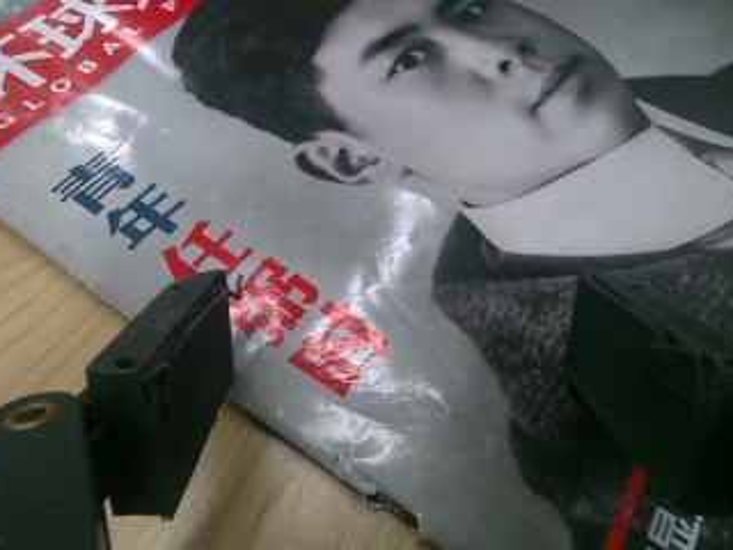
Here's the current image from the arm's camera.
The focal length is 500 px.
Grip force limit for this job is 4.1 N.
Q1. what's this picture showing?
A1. A glossy magazine with a black-and-white portrait of a man on its cover lies on a light wooden surface between two black gripper fingers.

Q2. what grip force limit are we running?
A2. 4.1 N

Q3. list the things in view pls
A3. magazine, wooden surface, two black gripper fingers

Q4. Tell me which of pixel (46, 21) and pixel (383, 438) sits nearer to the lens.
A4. Weighing pixel (46, 21) against pixel (383, 438) for camera distance, the nearer is pixel (383, 438).

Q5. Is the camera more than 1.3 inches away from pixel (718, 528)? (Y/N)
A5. Y.

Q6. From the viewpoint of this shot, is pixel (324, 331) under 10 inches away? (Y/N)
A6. Y.

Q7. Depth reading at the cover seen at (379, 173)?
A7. The z-distance from the camera to the cover seen at (379, 173) is 5.2 inches.

